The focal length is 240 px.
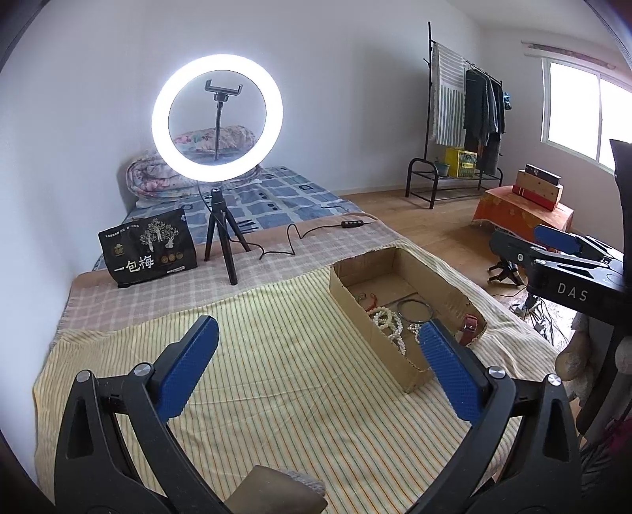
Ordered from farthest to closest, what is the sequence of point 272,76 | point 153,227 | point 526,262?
point 272,76
point 153,227
point 526,262

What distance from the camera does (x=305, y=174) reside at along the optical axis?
1.824m

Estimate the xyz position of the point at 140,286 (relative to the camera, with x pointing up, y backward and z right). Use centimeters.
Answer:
(-8.6, -46.0, -41.7)

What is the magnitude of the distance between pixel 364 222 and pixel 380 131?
154.3cm

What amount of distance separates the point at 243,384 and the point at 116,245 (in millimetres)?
429

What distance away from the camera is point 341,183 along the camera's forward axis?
6.561 feet

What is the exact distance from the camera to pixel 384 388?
0.936ft

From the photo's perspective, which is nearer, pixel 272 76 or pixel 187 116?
pixel 187 116

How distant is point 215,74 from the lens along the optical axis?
1.099ft

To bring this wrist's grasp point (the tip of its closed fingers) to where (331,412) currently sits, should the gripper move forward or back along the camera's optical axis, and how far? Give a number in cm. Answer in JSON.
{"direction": "forward", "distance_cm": 12.8}

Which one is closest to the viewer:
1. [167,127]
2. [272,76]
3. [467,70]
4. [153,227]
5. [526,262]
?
[526,262]

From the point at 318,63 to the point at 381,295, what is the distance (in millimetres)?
1752

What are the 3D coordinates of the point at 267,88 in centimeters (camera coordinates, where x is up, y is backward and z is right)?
(30.3, -37.9, -9.4)

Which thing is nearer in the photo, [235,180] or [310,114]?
[235,180]

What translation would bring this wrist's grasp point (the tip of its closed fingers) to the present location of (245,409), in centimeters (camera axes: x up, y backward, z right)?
(-17.1, -12.4, -9.2)

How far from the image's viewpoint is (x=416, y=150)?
215.5 centimetres

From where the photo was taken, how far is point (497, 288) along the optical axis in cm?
93.5

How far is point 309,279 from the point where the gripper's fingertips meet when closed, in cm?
37.3

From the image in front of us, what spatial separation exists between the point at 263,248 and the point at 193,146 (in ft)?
2.425

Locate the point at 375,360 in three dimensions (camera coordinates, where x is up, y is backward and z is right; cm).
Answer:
(-16.5, -32.8, 8.6)

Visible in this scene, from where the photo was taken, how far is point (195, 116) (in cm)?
126.4

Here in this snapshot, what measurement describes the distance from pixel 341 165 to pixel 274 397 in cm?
188.2

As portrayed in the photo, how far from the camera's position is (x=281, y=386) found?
0.290 m

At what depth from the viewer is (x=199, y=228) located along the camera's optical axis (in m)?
0.758

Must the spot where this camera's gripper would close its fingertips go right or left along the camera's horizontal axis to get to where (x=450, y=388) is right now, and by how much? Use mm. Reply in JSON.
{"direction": "right", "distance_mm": 50}

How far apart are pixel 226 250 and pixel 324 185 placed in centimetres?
155.1

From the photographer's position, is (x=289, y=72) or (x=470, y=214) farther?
(x=470, y=214)
